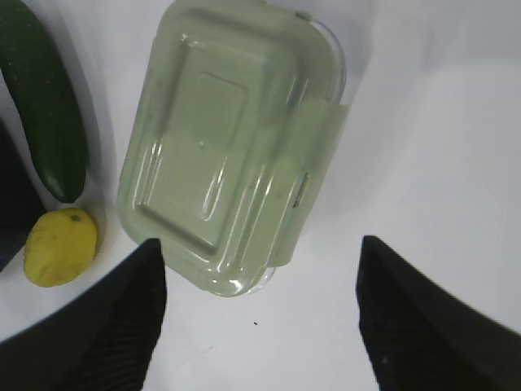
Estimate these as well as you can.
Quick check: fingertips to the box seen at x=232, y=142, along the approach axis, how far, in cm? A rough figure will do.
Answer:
8 cm
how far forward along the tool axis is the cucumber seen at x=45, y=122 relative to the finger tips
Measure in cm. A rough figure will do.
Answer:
18 cm
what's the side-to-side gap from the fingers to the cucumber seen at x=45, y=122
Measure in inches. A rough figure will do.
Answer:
Left by 6 in
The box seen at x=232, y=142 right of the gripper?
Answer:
No
